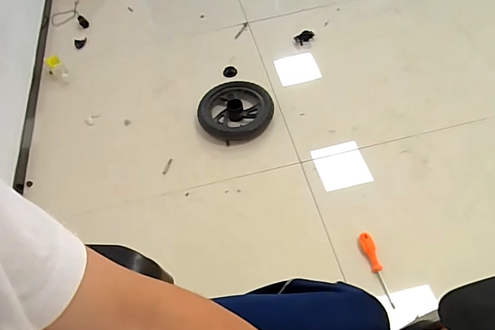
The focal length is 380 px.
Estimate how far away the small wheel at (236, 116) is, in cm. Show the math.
Opposite edges: (197, 111), (274, 111)
Real span across the view ≈ 27.9 cm
Span in the image = 274 - 197 = 77 px
Depth = focal length × real span / span in the image = 380 × 27.9 / 77 = 137.7 cm
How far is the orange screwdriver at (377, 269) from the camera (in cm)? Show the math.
Opposite edges: (361, 232), (394, 309)
Real span across the view ≈ 22.0 cm
Span in the image = √((394 - 361)² + (309 - 232)²) = 84 px
Depth = focal length × real span / span in the image = 380 × 22.0 / 84 = 99.5 cm
